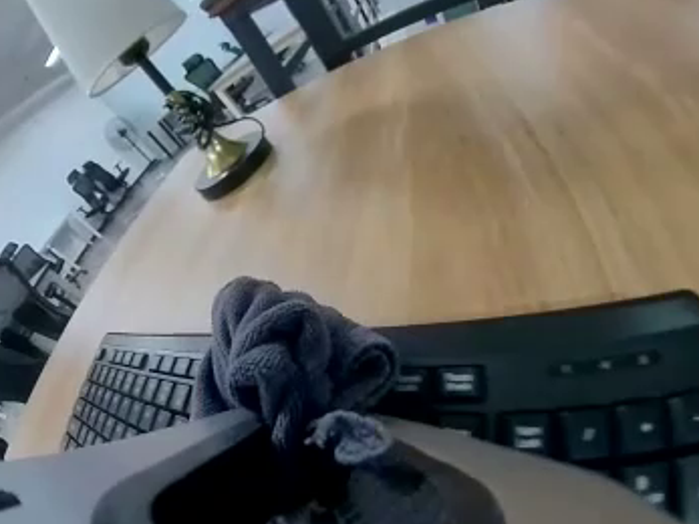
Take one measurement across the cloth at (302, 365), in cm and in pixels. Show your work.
Real size ≈ 4.4 cm
Opposite edges: (285, 451), (315, 303)
Apparent size = sqrt((315 - 285)^2 + (451 - 303)^2) = 151 px
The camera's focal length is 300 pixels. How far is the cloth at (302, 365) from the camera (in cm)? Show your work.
Distance from the camera = focal length * real size / apparent size = 300 * 4.4 / 151 = 8.7 cm
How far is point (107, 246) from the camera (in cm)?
403.5
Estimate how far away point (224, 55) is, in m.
4.206
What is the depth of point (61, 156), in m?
4.267
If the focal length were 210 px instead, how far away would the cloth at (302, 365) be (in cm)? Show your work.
Distance from the camera = focal length * real size / apparent size = 210 * 4.4 / 151 = 6.1 cm
